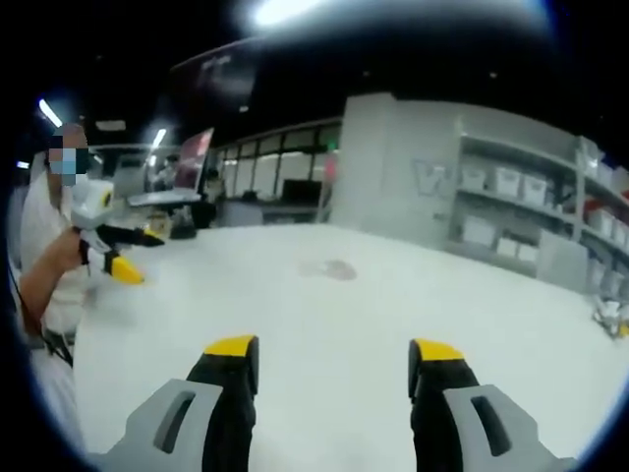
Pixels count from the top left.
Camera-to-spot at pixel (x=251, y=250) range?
~0.57 m
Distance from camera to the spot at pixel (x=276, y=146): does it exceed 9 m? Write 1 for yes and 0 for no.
0
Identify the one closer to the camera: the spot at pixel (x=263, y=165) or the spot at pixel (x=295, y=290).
The spot at pixel (x=295, y=290)
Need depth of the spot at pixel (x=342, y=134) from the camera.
~3.48 m
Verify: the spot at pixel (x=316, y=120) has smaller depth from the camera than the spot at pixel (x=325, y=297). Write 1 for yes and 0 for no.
0
